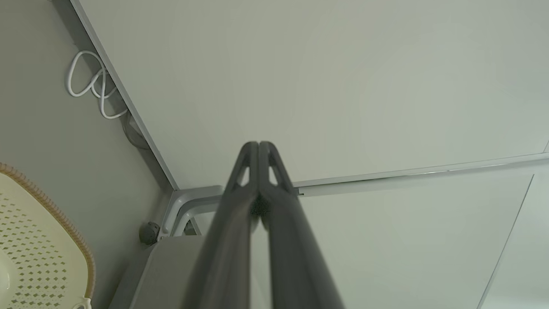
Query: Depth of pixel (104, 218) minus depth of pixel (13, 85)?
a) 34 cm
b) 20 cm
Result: b
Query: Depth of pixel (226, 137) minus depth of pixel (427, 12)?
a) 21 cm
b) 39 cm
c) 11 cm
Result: a
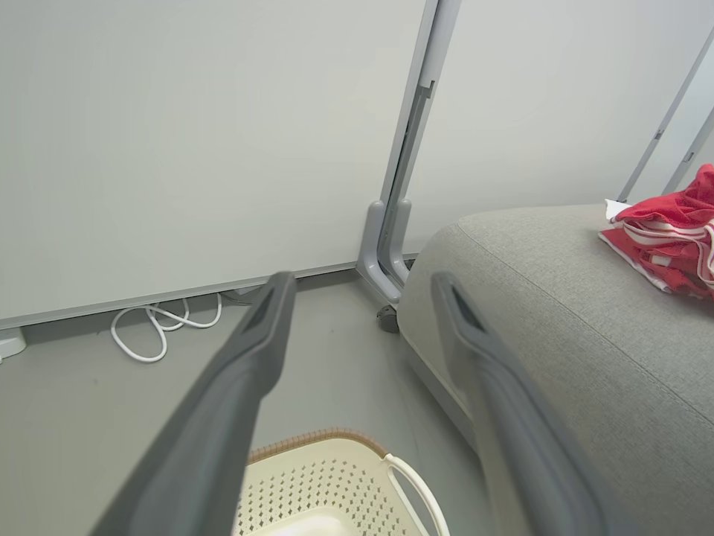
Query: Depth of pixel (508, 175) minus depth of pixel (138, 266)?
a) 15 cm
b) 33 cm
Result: b
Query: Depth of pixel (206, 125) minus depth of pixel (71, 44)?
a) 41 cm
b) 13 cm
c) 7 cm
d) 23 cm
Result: b
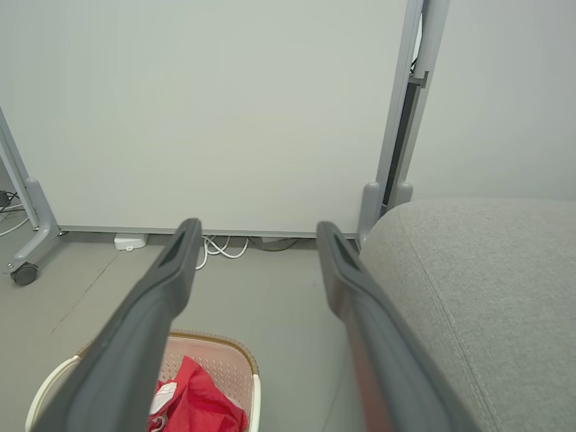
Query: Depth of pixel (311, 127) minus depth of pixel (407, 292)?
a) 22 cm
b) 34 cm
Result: b
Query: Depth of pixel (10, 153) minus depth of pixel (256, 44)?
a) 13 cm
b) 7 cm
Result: a
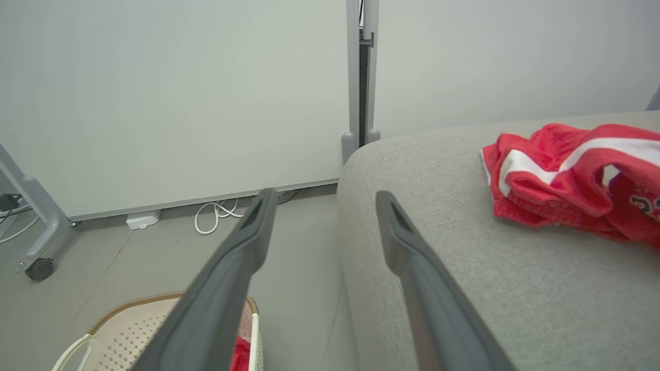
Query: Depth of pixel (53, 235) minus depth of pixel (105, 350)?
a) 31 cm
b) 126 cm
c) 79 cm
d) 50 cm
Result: a
